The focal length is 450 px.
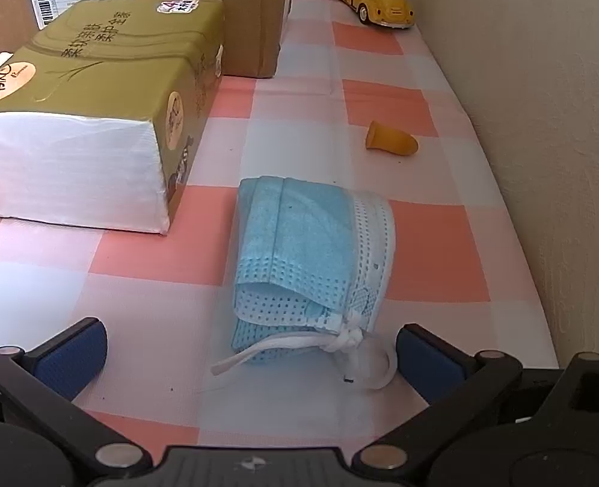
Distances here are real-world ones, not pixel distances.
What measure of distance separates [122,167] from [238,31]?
140 millimetres

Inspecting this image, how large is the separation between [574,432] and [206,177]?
18.5cm

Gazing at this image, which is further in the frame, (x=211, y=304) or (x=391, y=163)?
(x=391, y=163)

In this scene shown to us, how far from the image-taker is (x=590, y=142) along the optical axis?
0.528ft

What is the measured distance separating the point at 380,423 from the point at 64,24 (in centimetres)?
23.5

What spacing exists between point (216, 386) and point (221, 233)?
0.068 meters

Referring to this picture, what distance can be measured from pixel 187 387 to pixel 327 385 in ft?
0.154

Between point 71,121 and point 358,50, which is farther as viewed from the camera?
point 358,50

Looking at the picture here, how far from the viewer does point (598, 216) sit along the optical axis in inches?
6.12

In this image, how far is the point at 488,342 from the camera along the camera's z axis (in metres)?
0.164

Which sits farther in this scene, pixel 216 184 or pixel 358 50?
pixel 358 50

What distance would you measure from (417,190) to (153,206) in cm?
12.7

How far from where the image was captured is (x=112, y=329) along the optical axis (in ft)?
0.496

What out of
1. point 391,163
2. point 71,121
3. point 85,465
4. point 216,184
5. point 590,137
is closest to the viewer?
point 85,465

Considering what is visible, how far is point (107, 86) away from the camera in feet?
0.494

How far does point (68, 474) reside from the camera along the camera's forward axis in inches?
1.96

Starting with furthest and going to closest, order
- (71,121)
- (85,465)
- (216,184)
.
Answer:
(216,184) → (71,121) → (85,465)

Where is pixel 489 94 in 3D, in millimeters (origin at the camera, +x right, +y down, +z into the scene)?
(121, -91, 253)

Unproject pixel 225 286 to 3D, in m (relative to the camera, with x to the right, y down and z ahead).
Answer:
(-0.028, 0.016, 0.170)

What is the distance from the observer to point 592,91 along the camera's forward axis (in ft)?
0.513

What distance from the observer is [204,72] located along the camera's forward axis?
207mm

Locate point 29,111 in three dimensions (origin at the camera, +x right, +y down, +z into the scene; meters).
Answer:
(-0.099, -0.048, 0.138)

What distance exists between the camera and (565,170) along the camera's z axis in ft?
0.589
